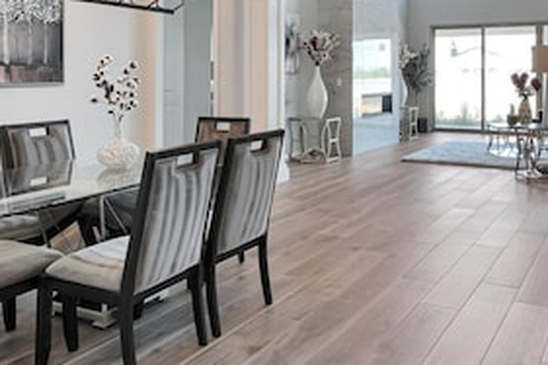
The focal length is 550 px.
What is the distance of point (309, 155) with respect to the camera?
819cm

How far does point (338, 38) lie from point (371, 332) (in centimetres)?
616

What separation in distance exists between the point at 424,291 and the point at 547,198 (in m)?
2.93

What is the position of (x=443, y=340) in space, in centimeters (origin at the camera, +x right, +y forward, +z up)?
(81, 266, -74)

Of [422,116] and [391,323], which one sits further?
[422,116]

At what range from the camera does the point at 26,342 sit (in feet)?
9.78

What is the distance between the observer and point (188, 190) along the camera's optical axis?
248cm

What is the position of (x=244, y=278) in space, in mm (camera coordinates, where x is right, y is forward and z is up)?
(-154, 3690, -574)

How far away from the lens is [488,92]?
11141 millimetres

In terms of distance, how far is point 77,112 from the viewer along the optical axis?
4930 mm

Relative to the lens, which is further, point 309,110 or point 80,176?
point 309,110

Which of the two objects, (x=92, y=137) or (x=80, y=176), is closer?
(x=80, y=176)

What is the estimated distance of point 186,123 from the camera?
838cm

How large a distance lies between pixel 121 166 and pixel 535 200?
4013mm

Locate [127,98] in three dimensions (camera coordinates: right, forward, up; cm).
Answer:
(-91, 371, 56)

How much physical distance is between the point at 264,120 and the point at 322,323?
360 centimetres

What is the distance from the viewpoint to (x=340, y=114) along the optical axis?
846 centimetres

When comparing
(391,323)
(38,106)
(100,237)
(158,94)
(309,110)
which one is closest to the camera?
(391,323)

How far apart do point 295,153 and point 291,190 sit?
7.12ft

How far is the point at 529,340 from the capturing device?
8.51 ft

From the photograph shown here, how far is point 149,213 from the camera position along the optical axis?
7.68 ft

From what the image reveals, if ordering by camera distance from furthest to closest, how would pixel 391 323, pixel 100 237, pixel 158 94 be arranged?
pixel 158 94 → pixel 100 237 → pixel 391 323

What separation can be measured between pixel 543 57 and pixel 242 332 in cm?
546
